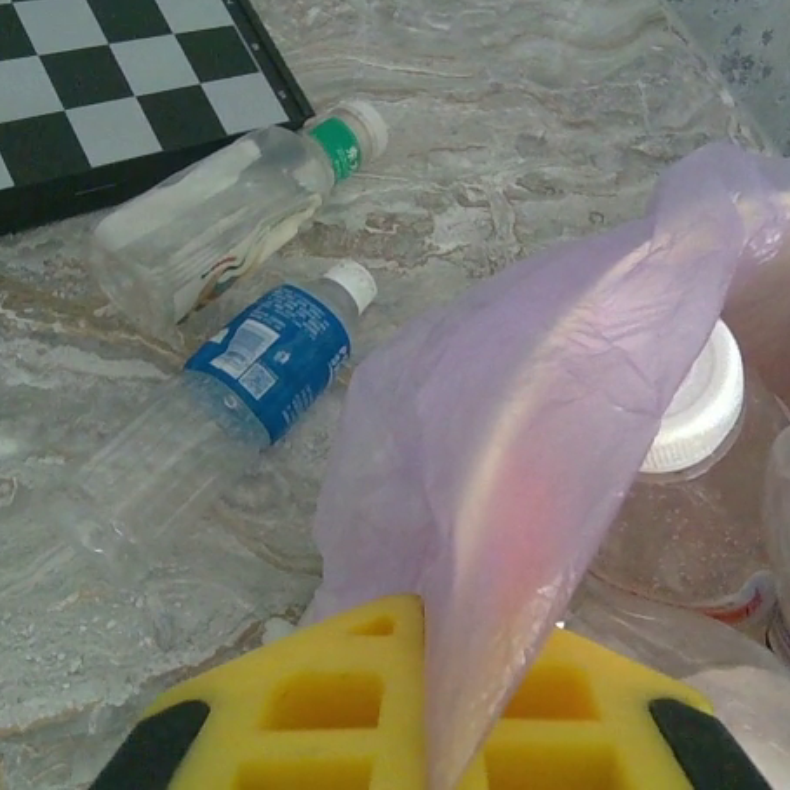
- the white-capped bottle near (192, 234) real width: 2.6 inches
- less depth (the white-capped bottle near (192, 234) vs the thin pink bag near (498, 428)): the thin pink bag
